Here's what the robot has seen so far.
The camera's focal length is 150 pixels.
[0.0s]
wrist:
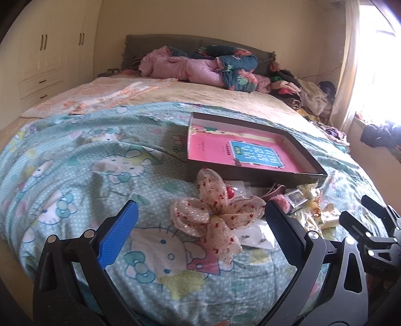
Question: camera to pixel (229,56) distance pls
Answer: I'd estimate 47.1 in.

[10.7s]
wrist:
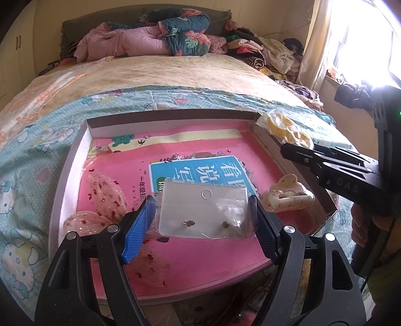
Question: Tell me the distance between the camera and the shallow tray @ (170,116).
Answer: Close to 9.1 in.

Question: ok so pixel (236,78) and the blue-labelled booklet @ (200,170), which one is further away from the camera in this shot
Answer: Pixel (236,78), I'd say.

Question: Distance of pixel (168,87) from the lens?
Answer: Depth: 14.5 in.

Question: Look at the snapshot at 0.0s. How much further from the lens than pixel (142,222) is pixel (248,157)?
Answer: By about 5.9 in.

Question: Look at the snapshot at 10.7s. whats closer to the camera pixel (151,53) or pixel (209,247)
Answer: Looks like pixel (209,247).

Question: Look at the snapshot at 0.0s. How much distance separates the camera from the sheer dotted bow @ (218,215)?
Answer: Somewhere near 6.5 in.

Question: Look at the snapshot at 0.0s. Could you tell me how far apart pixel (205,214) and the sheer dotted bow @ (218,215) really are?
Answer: That's roughly 0.6 in.

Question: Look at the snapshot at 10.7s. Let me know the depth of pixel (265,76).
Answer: Pixel (265,76) sits about 32.0 in away.

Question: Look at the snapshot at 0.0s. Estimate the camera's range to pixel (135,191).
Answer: That's 7.6 in.

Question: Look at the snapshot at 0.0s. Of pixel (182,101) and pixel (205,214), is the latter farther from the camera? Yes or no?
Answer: No

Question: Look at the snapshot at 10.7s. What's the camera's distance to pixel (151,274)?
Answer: That's 3.5 in.

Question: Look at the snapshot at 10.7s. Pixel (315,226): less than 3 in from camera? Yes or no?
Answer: No

